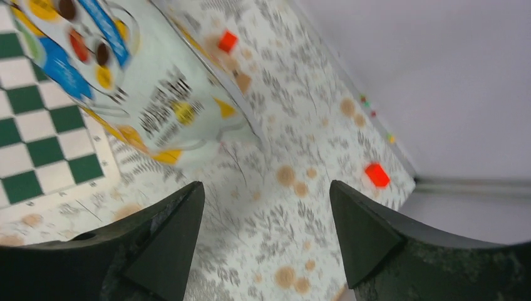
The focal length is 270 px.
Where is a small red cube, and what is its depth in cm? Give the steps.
Pixel: (375, 172)
Endpoints: (369, 165), (386, 186)
Apparent span = sqrt((386 - 369)**2 + (186 - 165)**2) = 27 px
True span ~ 5.5 cm
Distance from the camera = focal length * true span / apparent span = 270 * 5.5 / 27 = 55.0 cm
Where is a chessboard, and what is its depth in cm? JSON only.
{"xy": [57, 162], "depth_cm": 37.2}
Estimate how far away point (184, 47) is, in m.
0.205
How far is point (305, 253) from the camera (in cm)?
50.7
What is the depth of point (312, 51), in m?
0.548
